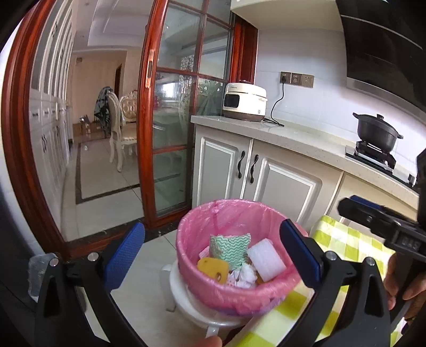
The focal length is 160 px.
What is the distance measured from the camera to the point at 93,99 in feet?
11.461

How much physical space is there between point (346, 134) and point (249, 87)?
67.4 cm

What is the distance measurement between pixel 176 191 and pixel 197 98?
0.697 metres

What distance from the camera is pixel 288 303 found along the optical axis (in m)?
0.202

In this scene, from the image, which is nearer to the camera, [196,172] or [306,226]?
[306,226]

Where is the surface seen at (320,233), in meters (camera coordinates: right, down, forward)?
(0.306, 0.165, 0.371)

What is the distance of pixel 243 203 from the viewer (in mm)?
372

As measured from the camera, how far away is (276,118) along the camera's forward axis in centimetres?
110.1

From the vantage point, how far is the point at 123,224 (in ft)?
3.704

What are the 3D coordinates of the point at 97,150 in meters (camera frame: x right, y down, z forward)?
(-2.326, -0.506, 2.685)

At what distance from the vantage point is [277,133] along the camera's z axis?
575mm

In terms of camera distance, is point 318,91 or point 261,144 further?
point 318,91

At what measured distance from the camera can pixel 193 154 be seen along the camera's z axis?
3.869ft

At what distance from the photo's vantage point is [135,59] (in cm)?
323.4

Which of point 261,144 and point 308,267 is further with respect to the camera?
point 261,144

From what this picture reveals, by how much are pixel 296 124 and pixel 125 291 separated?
4.895ft

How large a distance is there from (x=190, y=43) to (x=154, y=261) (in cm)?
139.9
